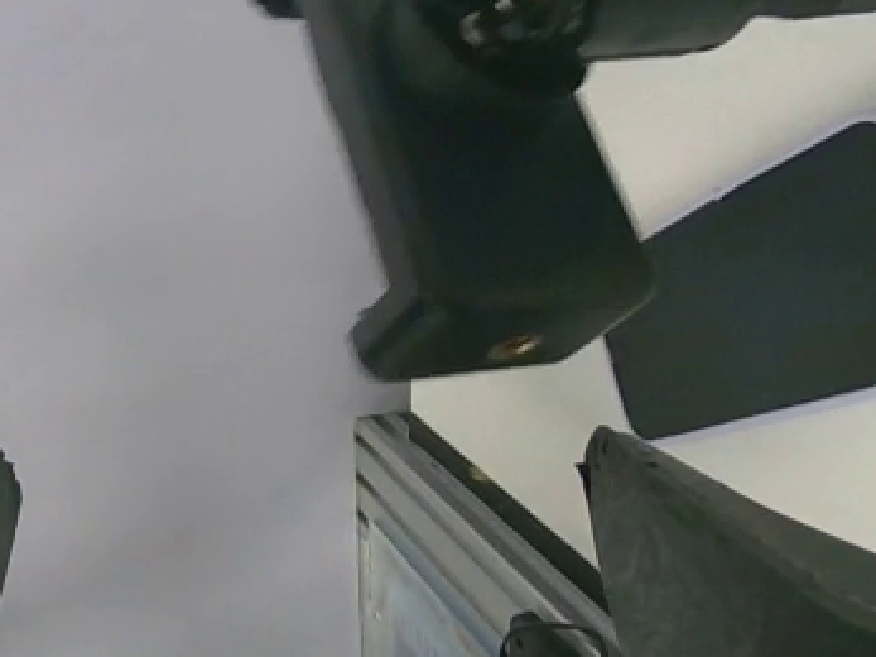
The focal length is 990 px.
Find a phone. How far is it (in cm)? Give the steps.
Location: (826, 284)
Edges: (753, 178), (828, 403)
Size in pixels = √((828 - 753)² + (403 - 178)²) = 237 px
True size ≈ 7.1 cm
Distance = focal length × true size / size in pixels = 990 × 7.1 / 237 = 29.7 cm
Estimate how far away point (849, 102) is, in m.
0.280
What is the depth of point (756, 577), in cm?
9.3
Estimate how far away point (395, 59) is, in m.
0.128
